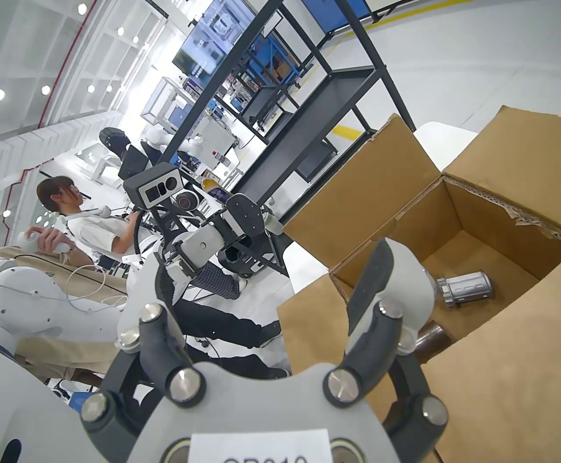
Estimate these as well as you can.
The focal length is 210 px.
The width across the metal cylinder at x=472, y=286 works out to 0.038 m.
